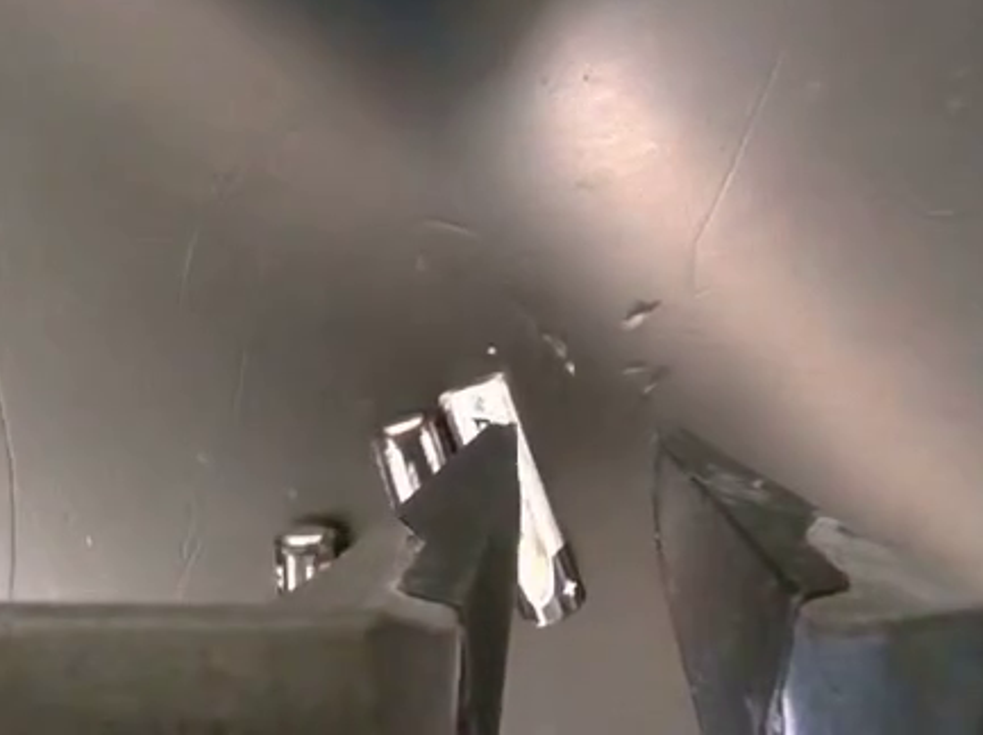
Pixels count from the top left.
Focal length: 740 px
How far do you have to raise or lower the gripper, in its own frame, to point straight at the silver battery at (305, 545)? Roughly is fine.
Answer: Down: 4 cm
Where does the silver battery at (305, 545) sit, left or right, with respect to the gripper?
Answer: Left
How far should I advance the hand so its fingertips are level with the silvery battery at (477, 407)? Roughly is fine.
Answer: Roughly 4 cm
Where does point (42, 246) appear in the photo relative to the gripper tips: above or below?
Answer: Above
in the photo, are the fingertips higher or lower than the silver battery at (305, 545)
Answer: Higher
